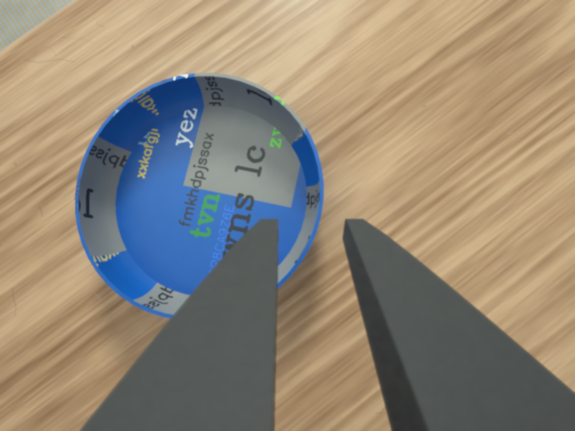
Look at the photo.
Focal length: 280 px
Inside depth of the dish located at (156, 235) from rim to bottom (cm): 1.9 cm
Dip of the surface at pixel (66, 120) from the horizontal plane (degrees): 0°
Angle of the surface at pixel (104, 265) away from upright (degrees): 4°
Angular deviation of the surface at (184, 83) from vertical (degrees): 4°
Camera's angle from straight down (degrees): 8°
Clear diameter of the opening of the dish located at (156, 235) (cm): 12.0 cm
